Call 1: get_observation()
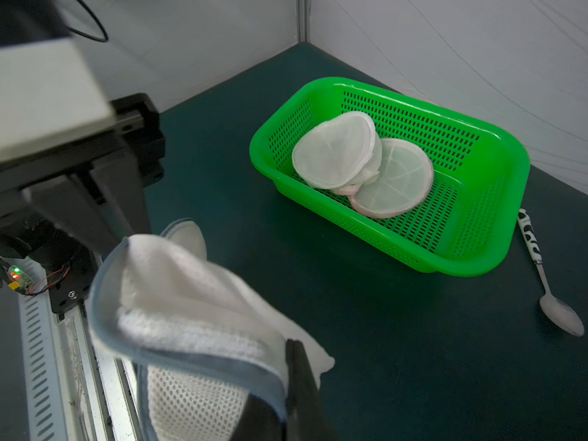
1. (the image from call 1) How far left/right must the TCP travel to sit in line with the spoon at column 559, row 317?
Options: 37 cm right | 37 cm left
37 cm right
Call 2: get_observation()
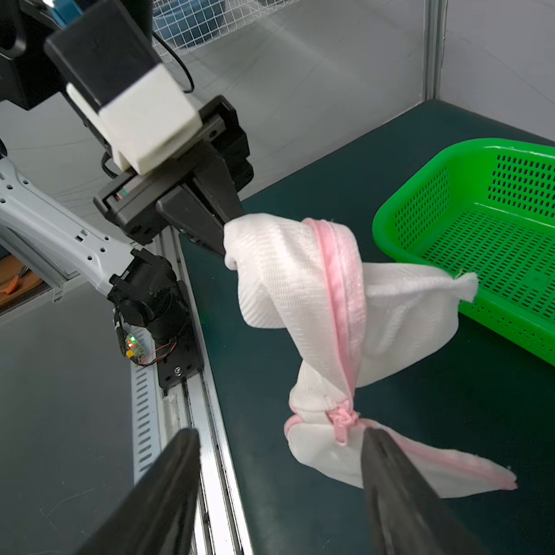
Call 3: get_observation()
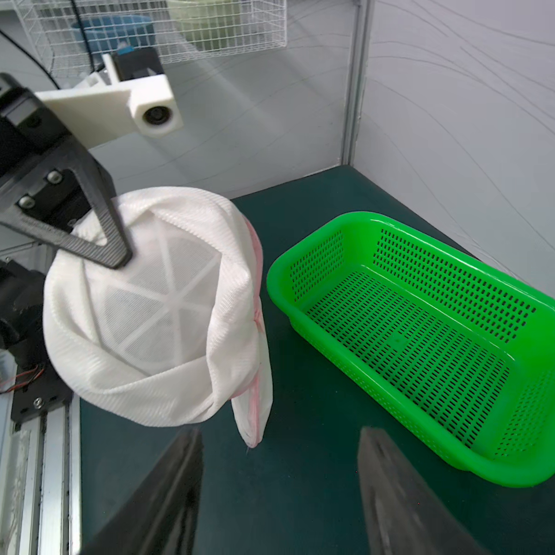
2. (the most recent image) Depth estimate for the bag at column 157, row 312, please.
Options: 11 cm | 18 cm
18 cm
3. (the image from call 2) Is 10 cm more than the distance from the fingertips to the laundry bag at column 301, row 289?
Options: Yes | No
Yes
